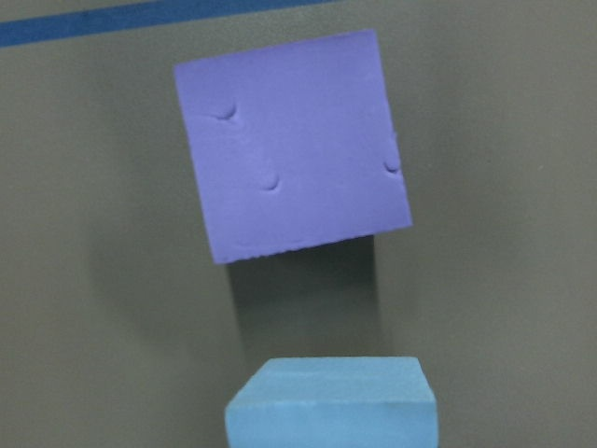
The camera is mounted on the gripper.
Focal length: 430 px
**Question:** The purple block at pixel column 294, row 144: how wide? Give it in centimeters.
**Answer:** 6.0 cm

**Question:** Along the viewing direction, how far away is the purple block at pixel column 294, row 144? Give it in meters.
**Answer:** 0.128 m

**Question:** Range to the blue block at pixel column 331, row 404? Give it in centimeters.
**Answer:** 11.6 cm

